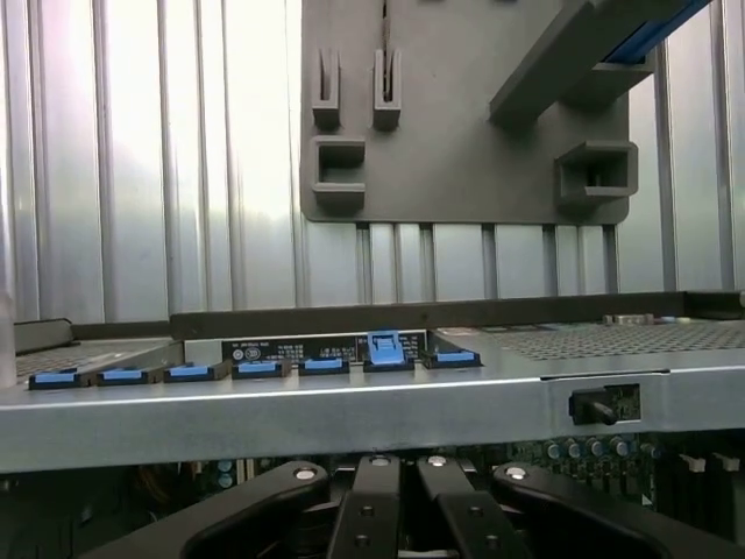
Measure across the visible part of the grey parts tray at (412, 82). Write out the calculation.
Actual size ≈ 20.8 cm
Edge pixels: (303, 109), (628, 112)
Size in the image = √((628 − 303)² + (112 − 109)²) = 325 px
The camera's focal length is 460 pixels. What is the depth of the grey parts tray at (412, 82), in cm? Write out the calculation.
Distance from the camera = focal length × actual size / size in the image = 460 × 20.8 / 325 = 29.4 cm
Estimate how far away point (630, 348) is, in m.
0.163
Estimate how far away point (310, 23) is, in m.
0.284
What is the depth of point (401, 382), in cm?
12.3
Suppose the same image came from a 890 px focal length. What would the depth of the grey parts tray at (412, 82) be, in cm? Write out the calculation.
Distance from the camera = focal length × actual size / size in the image = 890 × 20.8 / 325 = 57.0 cm
